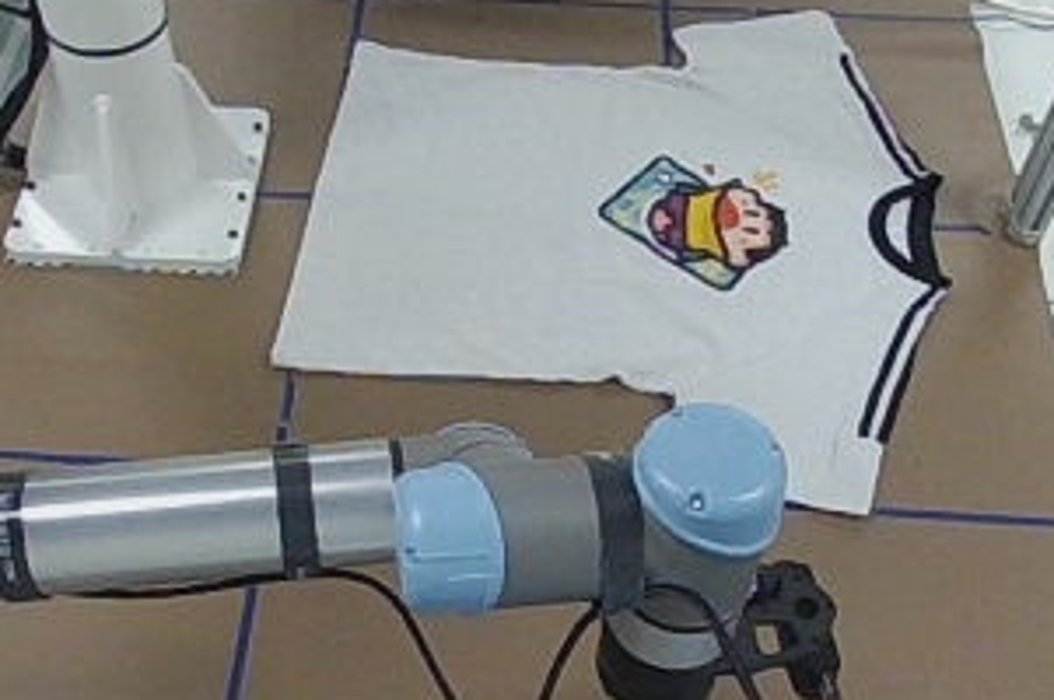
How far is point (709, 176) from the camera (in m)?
1.509
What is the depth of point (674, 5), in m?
1.712
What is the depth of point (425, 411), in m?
1.305
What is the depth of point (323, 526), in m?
0.750
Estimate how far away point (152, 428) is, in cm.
128.8
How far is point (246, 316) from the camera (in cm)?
138.2
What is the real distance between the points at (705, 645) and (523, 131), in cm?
100.0
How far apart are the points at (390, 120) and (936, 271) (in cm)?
65.4
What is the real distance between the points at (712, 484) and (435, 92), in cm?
110.1
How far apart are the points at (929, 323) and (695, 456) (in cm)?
85.3
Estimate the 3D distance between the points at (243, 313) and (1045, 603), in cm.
84.5
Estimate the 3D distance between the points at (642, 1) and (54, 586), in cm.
130.4
